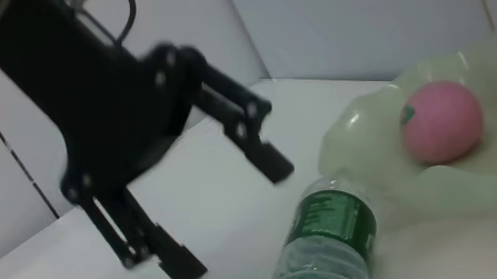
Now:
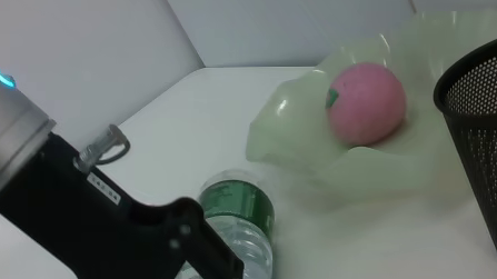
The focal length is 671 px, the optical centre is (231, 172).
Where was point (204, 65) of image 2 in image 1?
[269, 75]
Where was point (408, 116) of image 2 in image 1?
[485, 136]
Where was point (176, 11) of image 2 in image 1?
[247, 23]
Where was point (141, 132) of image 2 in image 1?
[208, 140]
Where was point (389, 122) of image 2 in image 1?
[466, 142]
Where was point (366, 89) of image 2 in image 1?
[444, 107]
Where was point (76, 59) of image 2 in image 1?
hidden
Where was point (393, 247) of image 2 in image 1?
[469, 268]
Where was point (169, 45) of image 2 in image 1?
[238, 55]
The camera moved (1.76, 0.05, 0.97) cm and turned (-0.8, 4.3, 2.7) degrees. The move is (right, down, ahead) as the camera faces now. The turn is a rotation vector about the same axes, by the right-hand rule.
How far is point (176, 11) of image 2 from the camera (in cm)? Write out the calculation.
Same point in image 1: (247, 23)
Lens distortion: small
Corrected for the turn = (247, 23) rotated by (0.8, -4.3, -2.7) degrees = (189, 14)
Disparity in x = 189 - 176 = 13 px
Pixels from centre = 189 - 231 = -42 px
Depth = (focal length * move right - pixels from centre * move ahead) / disparity = (671 * 1.76 - (-42) * 0.97) / 13 = (1180.96 - (-40.74)) / 13 = 1221.7 / 13 = 94.0 cm
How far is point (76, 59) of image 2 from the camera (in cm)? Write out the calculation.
Same point in image 1: hidden, so can't triangulate
Depth by eye ~ 90.1 cm
